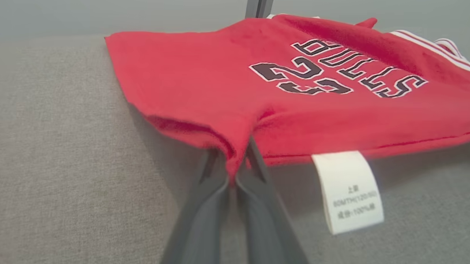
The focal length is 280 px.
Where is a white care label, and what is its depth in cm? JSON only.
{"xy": [354, 209], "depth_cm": 11.0}
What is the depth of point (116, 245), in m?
0.170
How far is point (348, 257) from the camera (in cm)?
18.2
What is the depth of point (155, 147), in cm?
22.4
